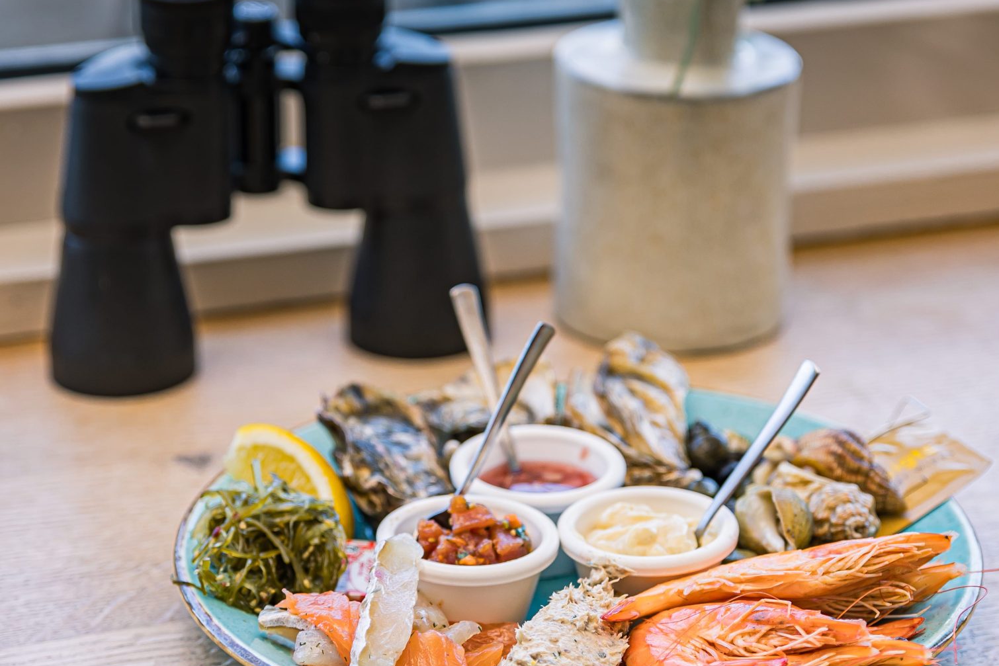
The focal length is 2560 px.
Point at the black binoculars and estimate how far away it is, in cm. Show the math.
Position in the image: (231, 143)
Edges: (61, 268), (447, 65)
Apparent span = √((447 − 61)² + (268 − 65)²) = 436 px
Real span ≈ 19.5 cm
Depth = focal length × real span / apparent span = 2560 × 19.5 / 436 = 114.5 cm
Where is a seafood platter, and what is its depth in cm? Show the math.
Position in the image: (581, 557)
Edges: (174, 557), (981, 564)
Apparent span = √((981 − 174)² + (564 − 557)²) = 807 px
Real span ≈ 29.2 cm
Depth = focal length × real span / apparent span = 2560 × 29.2 / 807 = 92.6 cm
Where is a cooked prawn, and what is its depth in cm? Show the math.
Position in the image: (812, 576)
Edges: (608, 610), (964, 569)
Apparent span = √((964 − 608)² + (610 − 569)²) = 358 px
Real span ≈ 12.8 cm
Depth = focal length × real span / apparent span = 2560 × 12.8 / 358 = 91.5 cm
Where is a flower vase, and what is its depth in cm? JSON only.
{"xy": [673, 170], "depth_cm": 116.1}
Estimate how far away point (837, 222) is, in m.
1.36
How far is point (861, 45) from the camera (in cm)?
140.8
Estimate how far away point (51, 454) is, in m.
1.09
